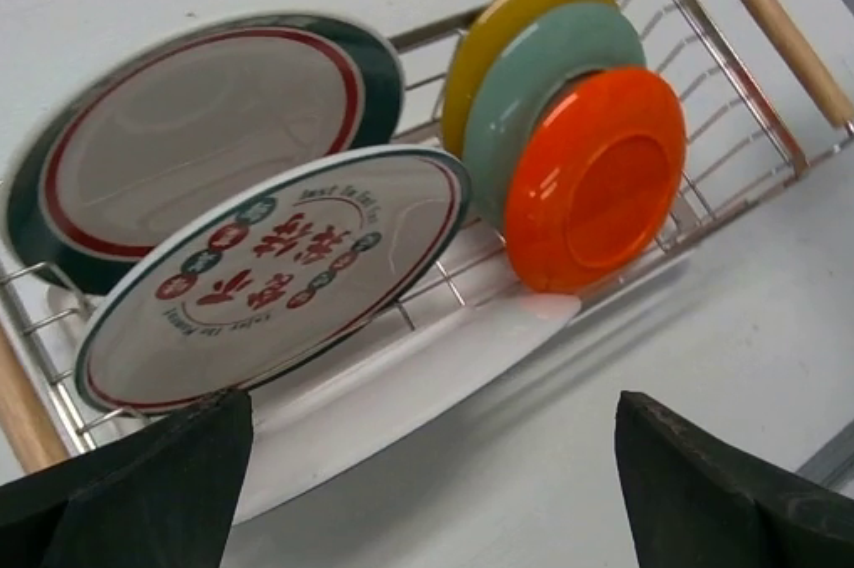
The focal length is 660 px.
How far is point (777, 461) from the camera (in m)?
0.500
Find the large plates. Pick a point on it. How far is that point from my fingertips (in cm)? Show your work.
Where the fingertips would meet: at (430, 405), depth: about 14.9 cm
Large plates: at (274, 268), depth: about 30.4 cm
Ahead = object depth - fingertip depth = 30.4 - 14.9 = 15.5 cm
Right of the fingertips: about -7.8 cm
Down from the fingertips: about -4.6 cm
Total distance = sqrt(ahead^2 + right^2 + down^2) = sqrt(15.5^2 + (-7.8)^2 + (-4.6)^2) = 18.0 cm
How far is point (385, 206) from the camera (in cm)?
30.9
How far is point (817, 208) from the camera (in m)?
0.580
